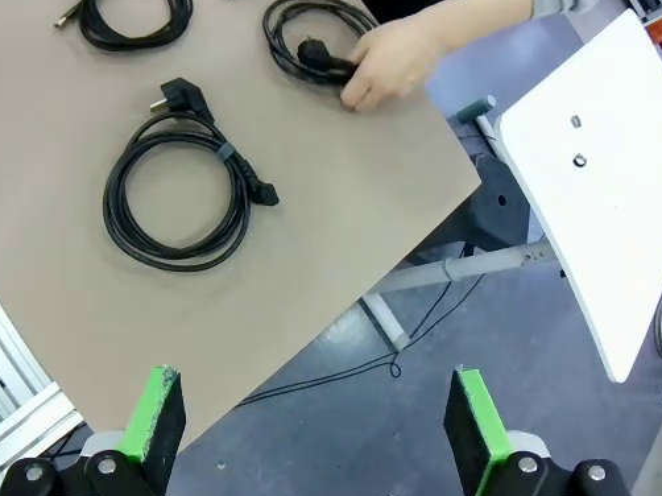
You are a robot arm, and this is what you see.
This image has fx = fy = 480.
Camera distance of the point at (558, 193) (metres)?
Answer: approx. 0.793 metres
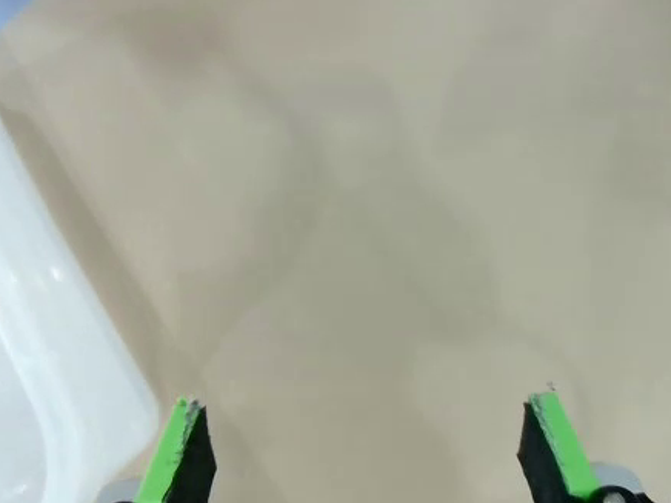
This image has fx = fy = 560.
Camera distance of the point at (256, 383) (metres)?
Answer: approx. 0.277 metres
